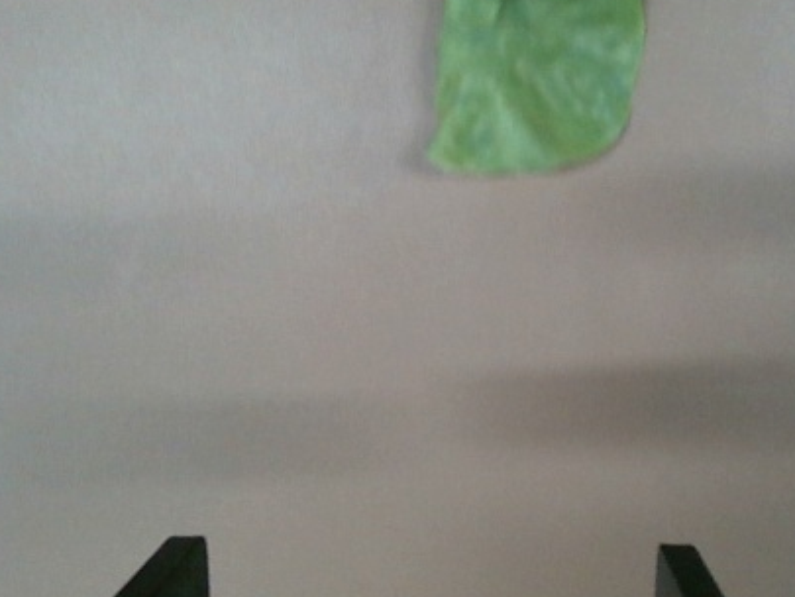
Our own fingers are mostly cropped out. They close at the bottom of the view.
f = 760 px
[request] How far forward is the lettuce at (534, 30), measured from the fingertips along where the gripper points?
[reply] around 13 centimeters
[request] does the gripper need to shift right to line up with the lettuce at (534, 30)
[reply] yep
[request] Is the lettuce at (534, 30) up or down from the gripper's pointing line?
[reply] up
